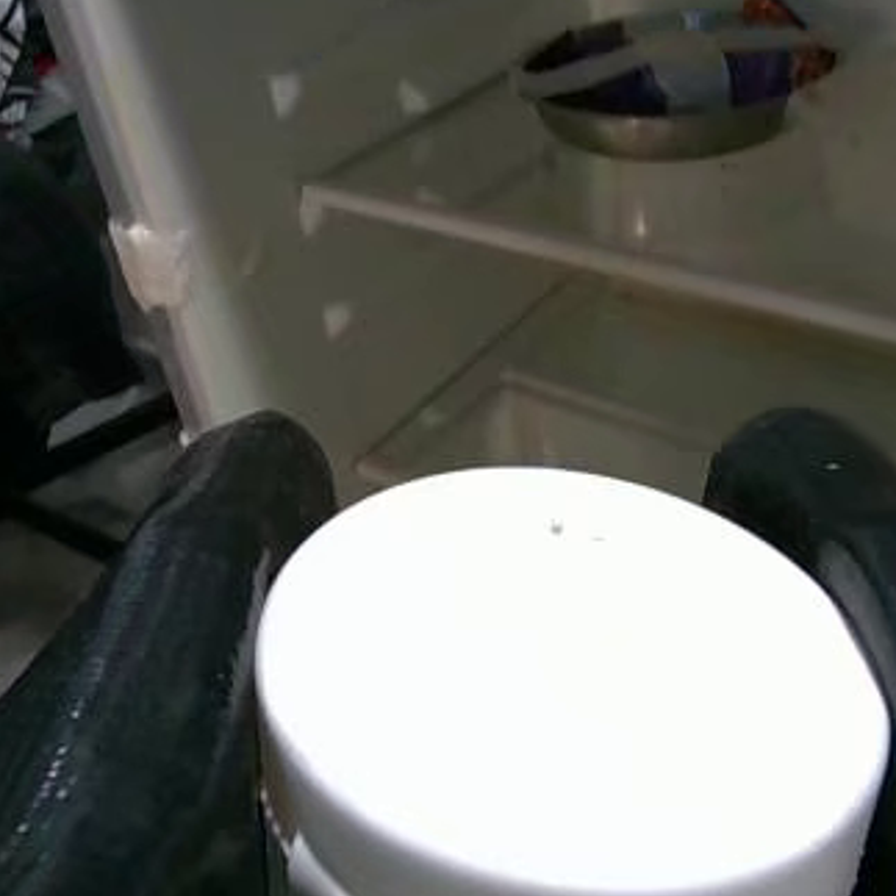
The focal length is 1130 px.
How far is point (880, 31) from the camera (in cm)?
58.3
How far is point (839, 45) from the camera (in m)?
0.55
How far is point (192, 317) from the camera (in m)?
0.54
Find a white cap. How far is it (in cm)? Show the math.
Pixel: (567, 714)
Opposite edges: (264, 771), (886, 771)
Apparent span = 886 - 264 = 622 px
Physical span ~ 3.4 cm
Depth = focal length * physical span / apparent span = 1130 * 3.4 / 622 = 6.2 cm
